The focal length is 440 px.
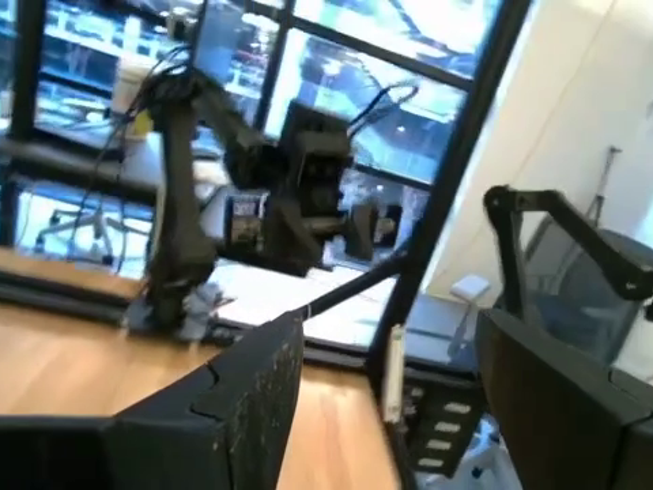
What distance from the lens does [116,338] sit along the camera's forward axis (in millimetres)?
676

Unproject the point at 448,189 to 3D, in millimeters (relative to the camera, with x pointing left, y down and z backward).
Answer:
(-182, -82, -653)

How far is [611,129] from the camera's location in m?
2.584

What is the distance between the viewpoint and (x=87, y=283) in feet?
2.569

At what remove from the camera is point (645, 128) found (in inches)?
101.90

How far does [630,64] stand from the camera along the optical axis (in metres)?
2.473

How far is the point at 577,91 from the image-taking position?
8.224 feet

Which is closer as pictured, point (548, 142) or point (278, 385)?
point (278, 385)

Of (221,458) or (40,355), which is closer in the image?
(221,458)

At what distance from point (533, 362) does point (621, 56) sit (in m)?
3.104

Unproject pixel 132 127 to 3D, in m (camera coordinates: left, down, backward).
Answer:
(0.552, -0.336, -1.272)

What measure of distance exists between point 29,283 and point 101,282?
0.111 metres

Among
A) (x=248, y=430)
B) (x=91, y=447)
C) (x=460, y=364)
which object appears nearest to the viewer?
(x=91, y=447)

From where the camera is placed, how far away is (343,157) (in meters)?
0.452

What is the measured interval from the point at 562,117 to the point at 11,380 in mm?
2830

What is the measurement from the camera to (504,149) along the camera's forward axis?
102.26 inches

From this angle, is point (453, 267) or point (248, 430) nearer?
point (248, 430)

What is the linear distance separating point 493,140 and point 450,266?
0.814 metres

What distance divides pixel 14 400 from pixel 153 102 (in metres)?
0.444

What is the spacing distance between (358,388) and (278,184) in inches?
15.57

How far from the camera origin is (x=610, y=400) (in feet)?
0.196

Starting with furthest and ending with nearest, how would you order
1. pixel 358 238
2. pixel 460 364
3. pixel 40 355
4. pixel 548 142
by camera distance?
1. pixel 548 142
2. pixel 460 364
3. pixel 40 355
4. pixel 358 238

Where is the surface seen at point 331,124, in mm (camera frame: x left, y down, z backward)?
(-6, -132, -484)
